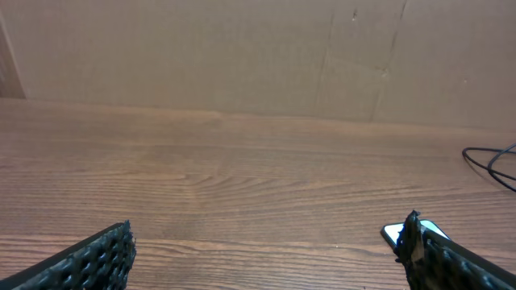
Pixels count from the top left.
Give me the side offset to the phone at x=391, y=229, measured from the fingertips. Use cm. right by 16.4
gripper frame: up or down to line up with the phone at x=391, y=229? down
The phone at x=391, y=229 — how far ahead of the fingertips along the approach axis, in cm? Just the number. 17.2
